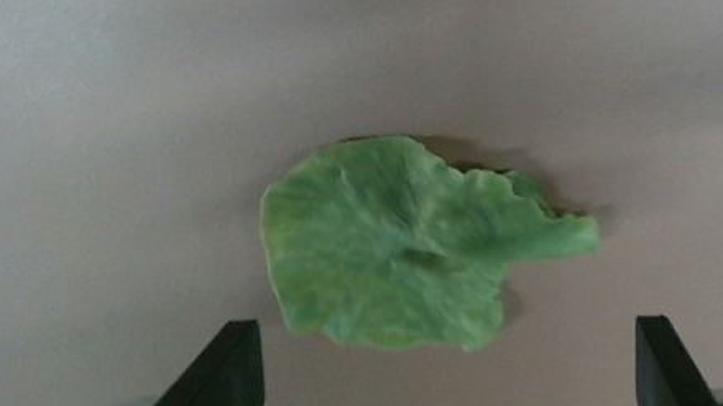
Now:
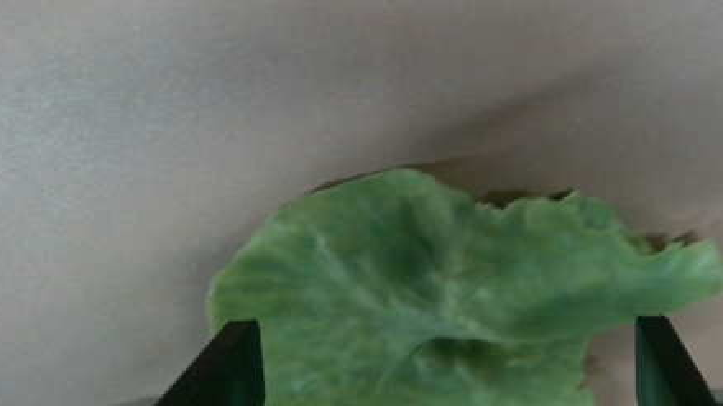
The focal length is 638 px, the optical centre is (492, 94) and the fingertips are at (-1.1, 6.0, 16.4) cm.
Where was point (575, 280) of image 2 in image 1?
[503, 227]
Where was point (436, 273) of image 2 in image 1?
[414, 207]
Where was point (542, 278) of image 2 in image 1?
[482, 221]
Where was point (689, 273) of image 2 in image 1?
[576, 235]
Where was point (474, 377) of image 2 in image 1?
[426, 278]
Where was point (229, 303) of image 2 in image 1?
[275, 204]
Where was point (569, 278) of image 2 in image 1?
[499, 225]
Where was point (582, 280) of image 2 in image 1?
[507, 227]
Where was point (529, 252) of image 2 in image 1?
[476, 203]
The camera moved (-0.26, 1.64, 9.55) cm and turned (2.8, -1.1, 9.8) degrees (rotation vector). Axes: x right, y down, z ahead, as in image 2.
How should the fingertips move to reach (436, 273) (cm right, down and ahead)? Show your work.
In image 1: (414, 207)
Lens distortion: small
Corrected for the turn = (414, 207) rotated by (-2.8, 1.1, -9.8) degrees = (449, 250)
Shift in y = 250 - 273 = -23 px
Pixels from centre = 250 - 94 = 156 px
Depth = (focal length · move down - pixels from centre · move ahead) / shift = (638 · 1.64 - 156 · 9.55) / (-23) = (1046.32 - 1489.8) / (-23) = -443.48 / (-23) = 19.3 cm
Right of the camera = (x - centre x) · depth / focal length = (436 - 492) · 19.3 / 638 = -1.7 cm
Down from the camera = (y - centre y) · depth / focal length = (273 - 94) · 19.3 / 638 = 5.4 cm
From the fingertips = (right, down, depth) - fingertips = (-1.7, 5.4, 19.3) - (-1.1, 6.0, 16.4) = (-0.6, -0.6, 2.9) cm
Between the fingers? no
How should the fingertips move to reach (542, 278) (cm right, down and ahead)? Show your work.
In image 1: (482, 221)
Lens distortion: small
Corrected for the turn = (482, 221) rotated by (-2.8, 1.1, -9.8) degrees = (519, 252)
Shift in y = 252 - 278 = -26 px
Pixels from centre = 252 - 94 = 158 px
Depth = (focal length · move down - pixels from centre · move ahead) / shift = (638 · 1.64 - 158 · 9.55) / (-26) = (1046.32 - 1508.9) / (-26) = -462.58 / (-26) = 17.8 cm
Right of the camera = (x - centre x) · depth / focal length = (542 - 492) · 17.8 / 638 = 1.4 cm
Down from the camera = (y - centre y) · depth / focal length = (278 - 94) · 17.8 / 638 = 5.1 cm
From the fingertips = (right, down, depth) - fingertips = (1.4, 5.1, 17.8) - (-1.1, 6.0, 16.4) = (2.5, -0.9, 1.4) cm
Between the fingers? maybe
